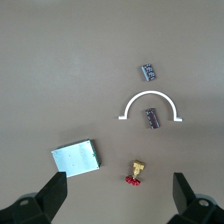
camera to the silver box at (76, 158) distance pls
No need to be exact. 23 inches
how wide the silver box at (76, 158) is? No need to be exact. 5 inches
